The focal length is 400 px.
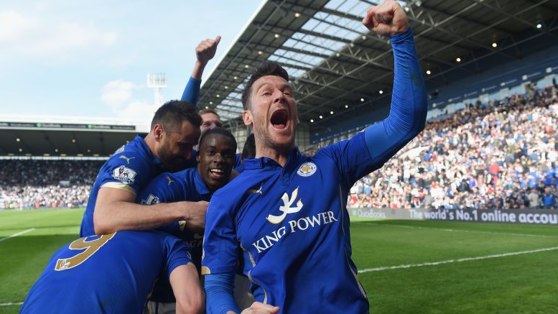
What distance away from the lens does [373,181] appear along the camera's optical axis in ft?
102

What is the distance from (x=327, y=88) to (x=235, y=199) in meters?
34.3

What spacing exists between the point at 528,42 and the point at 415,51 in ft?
94.5

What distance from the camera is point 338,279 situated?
1714mm

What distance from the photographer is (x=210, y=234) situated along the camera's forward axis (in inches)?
72.6

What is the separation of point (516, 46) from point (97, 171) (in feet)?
170

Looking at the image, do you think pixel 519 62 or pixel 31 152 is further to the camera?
pixel 31 152

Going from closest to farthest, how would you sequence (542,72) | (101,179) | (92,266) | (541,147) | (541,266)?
(92,266)
(101,179)
(541,266)
(541,147)
(542,72)

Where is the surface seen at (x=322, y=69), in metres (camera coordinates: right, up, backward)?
(3.19, 6.48, -29.90)

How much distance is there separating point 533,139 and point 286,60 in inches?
654

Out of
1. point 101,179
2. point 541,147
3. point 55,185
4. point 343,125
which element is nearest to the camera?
point 101,179

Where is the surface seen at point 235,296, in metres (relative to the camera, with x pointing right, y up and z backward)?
(-0.27, -0.88, -2.55)

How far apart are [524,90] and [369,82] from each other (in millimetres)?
10996

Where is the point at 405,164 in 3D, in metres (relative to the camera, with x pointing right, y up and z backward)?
(8.56, -0.53, -27.36)

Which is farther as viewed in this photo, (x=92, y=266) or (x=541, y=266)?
(x=541, y=266)

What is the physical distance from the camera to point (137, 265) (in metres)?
2.10

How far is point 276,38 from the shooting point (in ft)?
84.7

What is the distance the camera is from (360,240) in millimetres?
12077

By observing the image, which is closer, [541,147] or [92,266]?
[92,266]

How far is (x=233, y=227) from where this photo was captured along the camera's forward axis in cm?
186

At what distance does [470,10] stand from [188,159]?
22538mm

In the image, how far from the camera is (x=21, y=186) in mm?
52452

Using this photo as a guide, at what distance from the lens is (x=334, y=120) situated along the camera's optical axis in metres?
45.0
